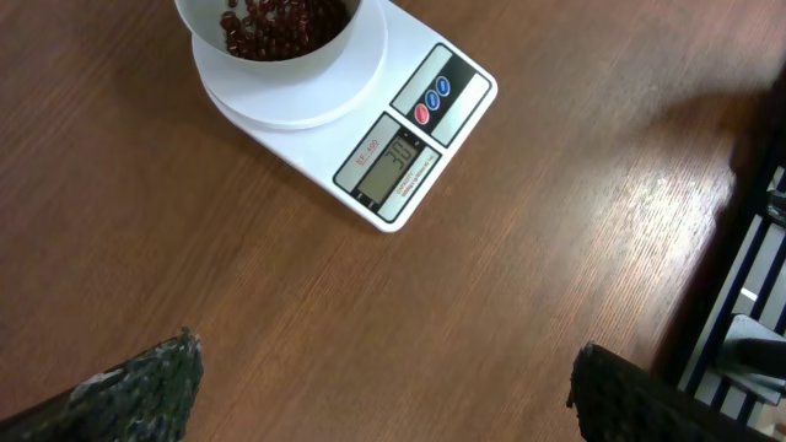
[INFO] range to the scale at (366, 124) from gripper tips: 0.231 meters
[INFO] the white bowl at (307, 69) lateral side relative to the gripper: left
[INFO] fingertips to the white bowl along approach axis: 0.206 meters
